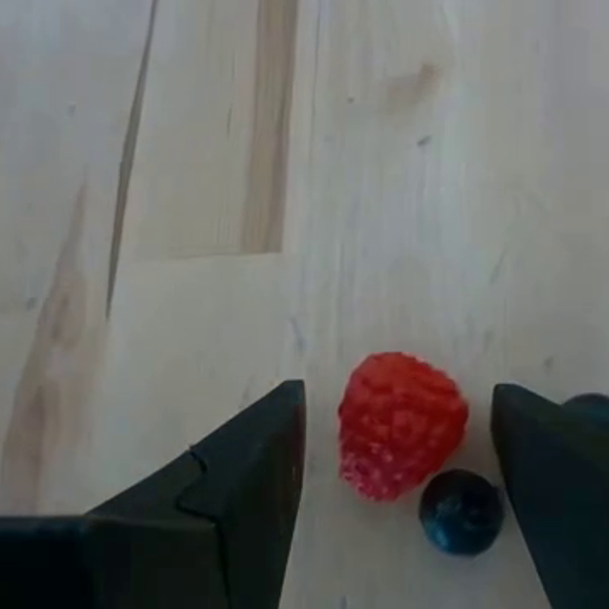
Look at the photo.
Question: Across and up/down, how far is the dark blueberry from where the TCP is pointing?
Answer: 0.009m right / 0.012m down.

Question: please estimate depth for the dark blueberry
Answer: 0.098m.

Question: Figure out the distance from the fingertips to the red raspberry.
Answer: 0.013m.

